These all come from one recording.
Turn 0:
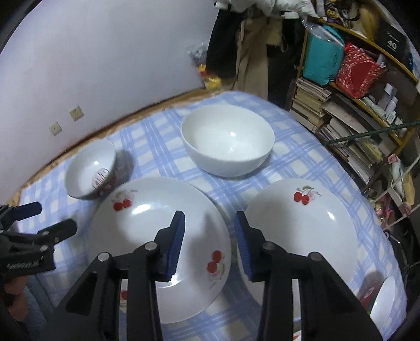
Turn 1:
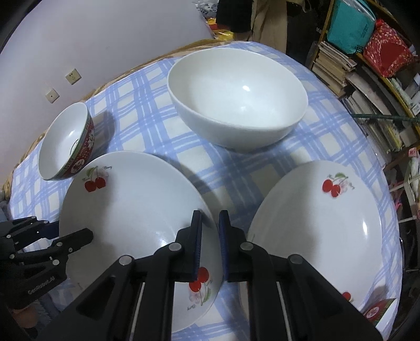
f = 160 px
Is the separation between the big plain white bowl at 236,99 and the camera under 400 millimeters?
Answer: Yes
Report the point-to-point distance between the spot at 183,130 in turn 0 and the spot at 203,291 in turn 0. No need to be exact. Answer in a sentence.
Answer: It's about 209 millimeters.
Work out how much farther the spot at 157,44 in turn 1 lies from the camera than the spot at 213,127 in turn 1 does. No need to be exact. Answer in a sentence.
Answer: The spot at 157,44 in turn 1 sits 618 millimeters further back.
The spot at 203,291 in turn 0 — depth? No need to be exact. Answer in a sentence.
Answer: The spot at 203,291 in turn 0 sits about 146 millimeters away.
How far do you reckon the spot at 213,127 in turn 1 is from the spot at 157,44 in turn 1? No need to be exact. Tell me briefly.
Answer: Straight line: 1039 millimeters.
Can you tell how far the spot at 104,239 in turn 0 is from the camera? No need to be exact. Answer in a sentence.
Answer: It's 178 millimeters away.
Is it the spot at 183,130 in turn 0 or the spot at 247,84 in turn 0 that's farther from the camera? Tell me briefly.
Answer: The spot at 247,84 in turn 0, by depth.
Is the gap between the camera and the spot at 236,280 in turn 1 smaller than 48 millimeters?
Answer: No
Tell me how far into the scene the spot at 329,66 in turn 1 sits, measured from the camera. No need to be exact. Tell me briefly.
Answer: Maybe 479 millimeters.
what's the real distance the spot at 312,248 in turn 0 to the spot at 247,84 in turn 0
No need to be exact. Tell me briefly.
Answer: Estimated: 978 millimeters.
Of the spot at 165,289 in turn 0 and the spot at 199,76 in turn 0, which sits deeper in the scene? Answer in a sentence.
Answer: The spot at 199,76 in turn 0 is more distant.
